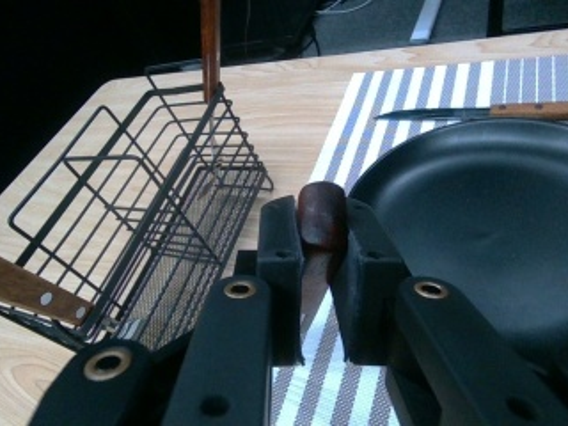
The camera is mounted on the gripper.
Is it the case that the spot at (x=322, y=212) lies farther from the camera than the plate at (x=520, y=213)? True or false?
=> False.
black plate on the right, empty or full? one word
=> Empty
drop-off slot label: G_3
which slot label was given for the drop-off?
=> The drop-off slot label is G_3.
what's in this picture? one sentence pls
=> A black gripper holds a brown-handled item over a wooden table with a black wire rack on the left and a dark round plate on a striped placemat on the right.
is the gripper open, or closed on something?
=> The gripper is closed on a dark brown wooden handle.
